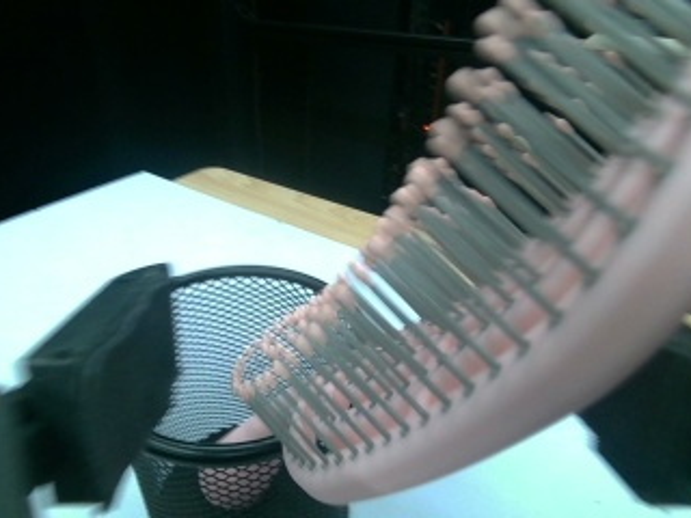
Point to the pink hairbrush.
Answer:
(506,270)

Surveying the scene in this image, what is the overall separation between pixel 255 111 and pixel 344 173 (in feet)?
1.299

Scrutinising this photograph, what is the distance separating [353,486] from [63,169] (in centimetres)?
123.0

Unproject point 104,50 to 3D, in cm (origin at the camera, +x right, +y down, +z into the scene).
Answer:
(-56.7, -49.2, 106.4)

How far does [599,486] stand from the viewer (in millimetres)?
223

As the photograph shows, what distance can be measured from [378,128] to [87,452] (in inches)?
61.71

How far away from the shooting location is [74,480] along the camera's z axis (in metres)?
0.063

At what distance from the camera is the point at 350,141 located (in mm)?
1607

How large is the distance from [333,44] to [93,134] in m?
0.625

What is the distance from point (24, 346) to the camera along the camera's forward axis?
275 mm

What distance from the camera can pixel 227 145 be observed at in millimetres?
1412

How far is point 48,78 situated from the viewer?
984 millimetres

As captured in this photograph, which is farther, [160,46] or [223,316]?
[160,46]

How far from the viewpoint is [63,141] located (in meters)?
1.052

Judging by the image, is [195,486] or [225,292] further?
[225,292]

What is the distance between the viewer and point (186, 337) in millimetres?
184

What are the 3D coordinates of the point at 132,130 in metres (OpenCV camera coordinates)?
(-0.557, -0.336, 1.190)

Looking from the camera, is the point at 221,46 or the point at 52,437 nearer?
the point at 52,437
